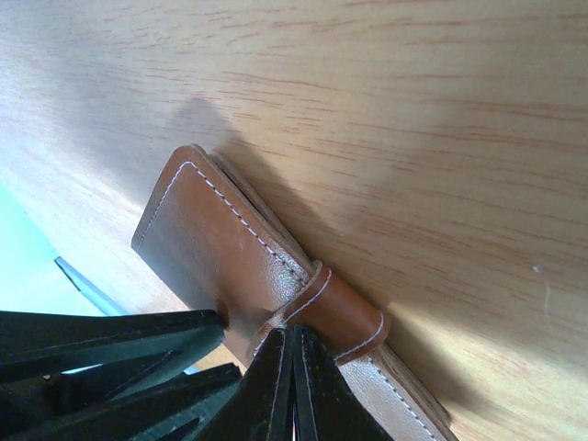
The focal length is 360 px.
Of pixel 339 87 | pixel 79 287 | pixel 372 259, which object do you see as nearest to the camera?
pixel 339 87

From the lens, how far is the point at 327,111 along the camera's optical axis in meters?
0.065

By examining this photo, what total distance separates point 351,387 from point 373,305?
0.107 feet

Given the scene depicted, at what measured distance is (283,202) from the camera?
0.091 metres

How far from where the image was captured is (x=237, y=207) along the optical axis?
85 millimetres

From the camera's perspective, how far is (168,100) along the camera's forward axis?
9.6 cm

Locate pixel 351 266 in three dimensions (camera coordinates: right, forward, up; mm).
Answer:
(15, 88, -12)

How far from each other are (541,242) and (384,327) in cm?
3.9

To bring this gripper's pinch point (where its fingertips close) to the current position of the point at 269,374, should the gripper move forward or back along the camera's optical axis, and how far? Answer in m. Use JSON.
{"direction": "back", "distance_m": 0.027}

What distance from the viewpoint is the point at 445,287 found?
0.072 metres

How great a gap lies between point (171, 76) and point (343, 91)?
5.0cm

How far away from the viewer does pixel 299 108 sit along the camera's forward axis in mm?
69

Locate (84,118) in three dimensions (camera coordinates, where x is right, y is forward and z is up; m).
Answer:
(-0.082, 0.142, 0.039)

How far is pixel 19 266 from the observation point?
55.5 cm

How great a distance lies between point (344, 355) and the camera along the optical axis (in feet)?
0.289

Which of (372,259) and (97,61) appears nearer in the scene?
(372,259)

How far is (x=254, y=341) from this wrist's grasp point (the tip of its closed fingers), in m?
0.014

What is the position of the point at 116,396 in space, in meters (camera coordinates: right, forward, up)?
(-0.057, 0.116, -0.058)

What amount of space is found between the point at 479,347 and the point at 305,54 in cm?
6.9

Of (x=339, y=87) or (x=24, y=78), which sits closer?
(x=339, y=87)

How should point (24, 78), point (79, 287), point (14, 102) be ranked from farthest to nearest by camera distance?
1. point (79, 287)
2. point (14, 102)
3. point (24, 78)

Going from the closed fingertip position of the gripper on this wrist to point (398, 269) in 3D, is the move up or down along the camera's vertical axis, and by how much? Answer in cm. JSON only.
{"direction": "up", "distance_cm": 2.3}

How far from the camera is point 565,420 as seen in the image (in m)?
0.073

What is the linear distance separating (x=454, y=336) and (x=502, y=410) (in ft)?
0.078

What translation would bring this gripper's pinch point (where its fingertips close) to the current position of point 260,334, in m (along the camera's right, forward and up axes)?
(-0.009, 0.004, 0.002)

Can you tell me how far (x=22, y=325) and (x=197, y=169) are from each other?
0.214 ft

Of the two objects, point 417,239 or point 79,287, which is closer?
point 417,239
